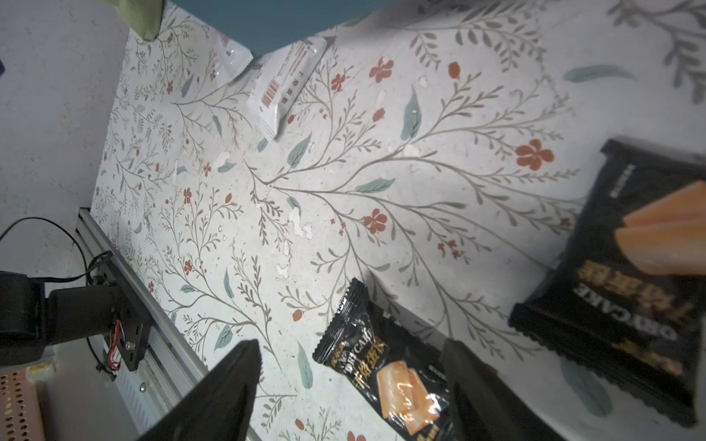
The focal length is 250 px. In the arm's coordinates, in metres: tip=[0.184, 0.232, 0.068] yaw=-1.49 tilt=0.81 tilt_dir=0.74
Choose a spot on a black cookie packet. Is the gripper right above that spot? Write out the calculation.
Black cookie packet: pixel (391, 365)
Spot straight below the gripper: (398, 327)
Offset right in the image ~ -0.002 m
Offset up in the image ~ -0.017 m
Image right, in the arm's axes = (cos(yaw), sin(yaw)) = (cos(-1.49), sin(-1.49)) = (0.081, -0.997)
Image up, in the arm's axes = (-sin(yaw), cos(yaw)) = (0.997, 0.081)
Move = offset right * image right + offset up * image up = -0.002 * (0.081, -0.997) + (-0.017) * (0.997, 0.081) = (-0.017, 0.001) m
New position = tip + move = (0.184, 0.232) + (-0.017, 0.001) = (0.167, 0.233) m
Distance to move = sqrt((-0.017)**2 + 0.001**2) = 0.017 m
Lined up (within 0.02 m)? 0.017 < 0.02, so yes
